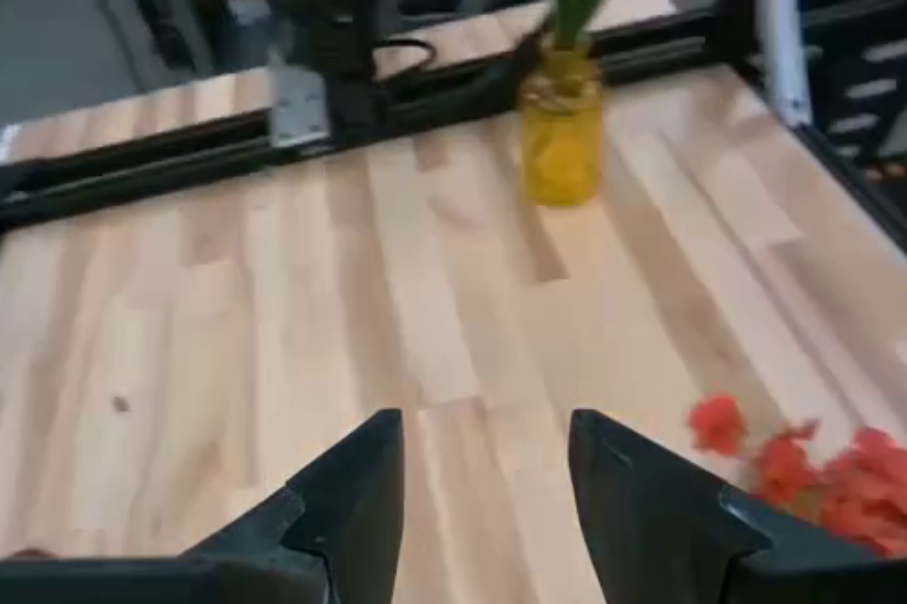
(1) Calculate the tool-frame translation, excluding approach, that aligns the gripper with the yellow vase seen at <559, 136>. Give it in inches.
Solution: right: 3.3 inches, up: 1.7 inches
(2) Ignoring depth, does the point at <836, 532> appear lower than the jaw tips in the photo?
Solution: yes
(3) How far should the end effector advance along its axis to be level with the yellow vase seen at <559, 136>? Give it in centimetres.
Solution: about 37.6 centimetres
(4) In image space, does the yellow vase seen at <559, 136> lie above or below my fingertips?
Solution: above
